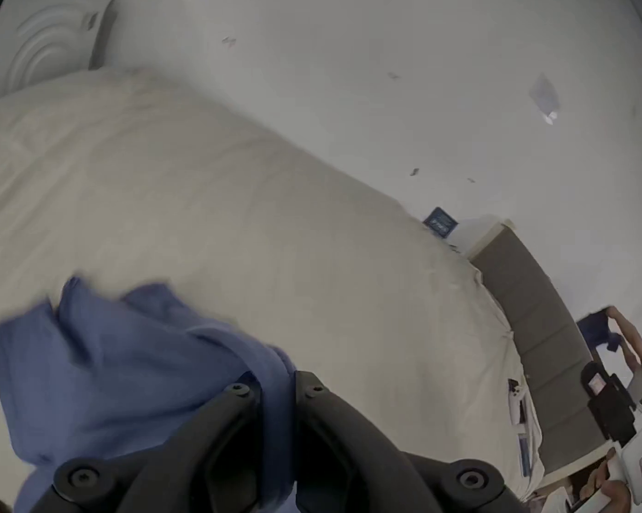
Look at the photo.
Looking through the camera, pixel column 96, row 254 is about 25 cm away.
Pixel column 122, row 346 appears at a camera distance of 18 cm.
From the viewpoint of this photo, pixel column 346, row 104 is 95 cm away.
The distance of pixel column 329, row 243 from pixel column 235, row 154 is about 34 cm.
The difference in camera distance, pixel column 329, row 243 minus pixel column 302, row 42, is -21 cm.
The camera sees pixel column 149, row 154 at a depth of 42 cm.
